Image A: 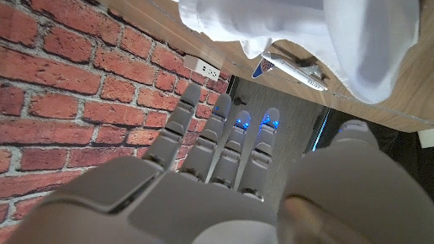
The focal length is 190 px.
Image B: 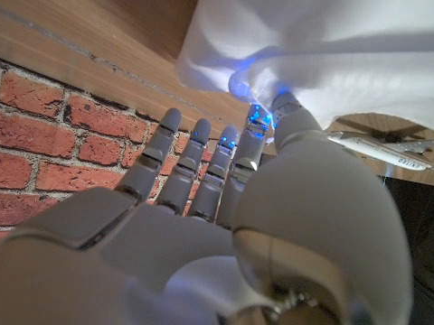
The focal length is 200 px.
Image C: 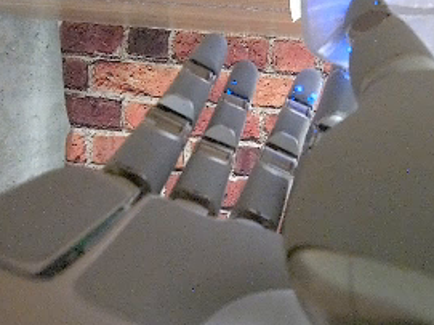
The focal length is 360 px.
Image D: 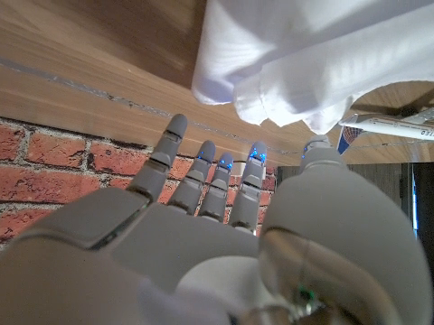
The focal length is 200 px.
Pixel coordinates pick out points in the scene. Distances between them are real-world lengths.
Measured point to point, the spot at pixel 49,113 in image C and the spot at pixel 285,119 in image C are 80.1 cm apart.
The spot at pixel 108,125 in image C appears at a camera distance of 77.8 cm.
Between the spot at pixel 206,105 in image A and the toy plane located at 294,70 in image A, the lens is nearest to the toy plane located at 294,70 in image A.
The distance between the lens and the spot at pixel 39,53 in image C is 83.1 cm.
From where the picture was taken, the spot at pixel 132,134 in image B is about 52.5 cm away.
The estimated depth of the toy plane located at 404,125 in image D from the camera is 19.5 cm.
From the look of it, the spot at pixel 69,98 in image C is 78.3 cm from the camera.
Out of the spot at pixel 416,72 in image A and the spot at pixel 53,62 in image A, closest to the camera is the spot at pixel 416,72 in image A.
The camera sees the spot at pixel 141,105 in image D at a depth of 25.7 cm.
